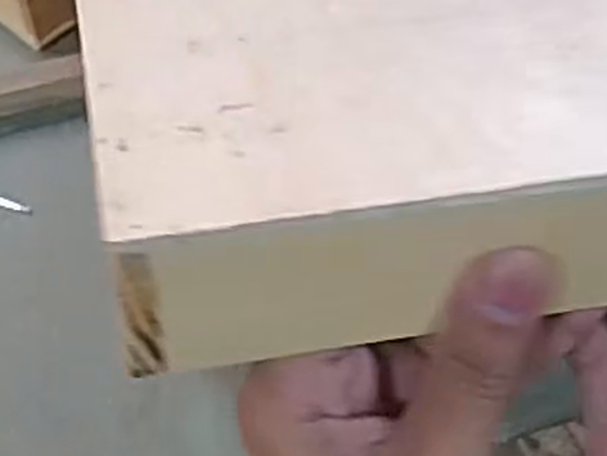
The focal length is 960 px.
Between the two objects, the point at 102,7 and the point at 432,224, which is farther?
the point at 102,7

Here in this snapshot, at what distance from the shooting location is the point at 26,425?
16.01 inches

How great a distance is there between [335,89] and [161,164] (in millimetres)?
56

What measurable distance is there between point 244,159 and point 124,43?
0.09m

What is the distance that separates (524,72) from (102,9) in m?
0.14

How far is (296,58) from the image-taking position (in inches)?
10.49

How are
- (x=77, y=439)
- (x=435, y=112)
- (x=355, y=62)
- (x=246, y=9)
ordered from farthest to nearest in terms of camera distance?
1. (x=77, y=439)
2. (x=246, y=9)
3. (x=355, y=62)
4. (x=435, y=112)

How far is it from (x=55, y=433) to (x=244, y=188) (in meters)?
0.24

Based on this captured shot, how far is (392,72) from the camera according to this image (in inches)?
10.11

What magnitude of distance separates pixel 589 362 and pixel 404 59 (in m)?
0.10

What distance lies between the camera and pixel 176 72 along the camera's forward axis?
26.0 centimetres

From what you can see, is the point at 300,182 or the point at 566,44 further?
the point at 566,44

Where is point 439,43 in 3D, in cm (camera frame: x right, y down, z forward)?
(3.8, -5.2, 27.6)

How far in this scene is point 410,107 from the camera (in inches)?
9.35

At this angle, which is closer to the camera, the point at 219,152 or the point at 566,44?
the point at 219,152

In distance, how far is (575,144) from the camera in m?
0.22

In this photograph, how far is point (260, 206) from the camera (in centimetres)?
19.6

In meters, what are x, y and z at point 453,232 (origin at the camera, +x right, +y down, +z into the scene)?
(0.032, 0.001, 0.206)

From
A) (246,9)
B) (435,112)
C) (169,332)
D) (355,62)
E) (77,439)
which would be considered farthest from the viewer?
(77,439)

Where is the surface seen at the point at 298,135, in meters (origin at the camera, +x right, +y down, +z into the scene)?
(-0.001, -0.021, 0.224)

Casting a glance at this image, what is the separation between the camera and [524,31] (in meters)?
0.28

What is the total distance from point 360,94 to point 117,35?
8.5 cm

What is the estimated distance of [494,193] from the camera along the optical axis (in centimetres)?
20.2
